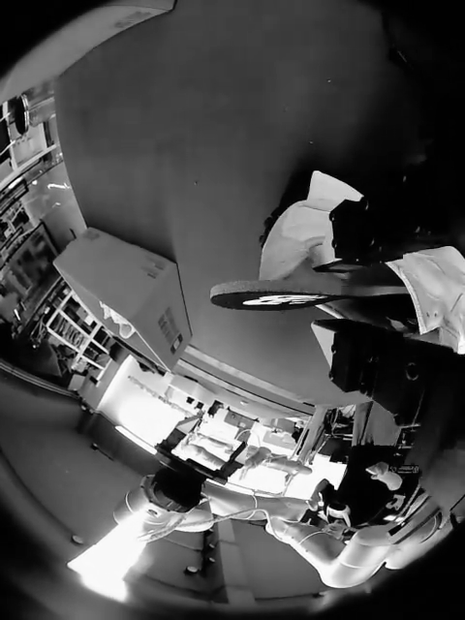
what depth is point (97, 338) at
3.53 m
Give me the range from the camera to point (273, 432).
3.61 m
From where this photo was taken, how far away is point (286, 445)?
3.42 m
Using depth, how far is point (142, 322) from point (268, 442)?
4.52 m
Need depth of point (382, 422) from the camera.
0.82 m
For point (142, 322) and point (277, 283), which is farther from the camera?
Point (142, 322)
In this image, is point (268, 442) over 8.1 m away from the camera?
Nope
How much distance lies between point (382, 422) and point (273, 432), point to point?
3.55 m
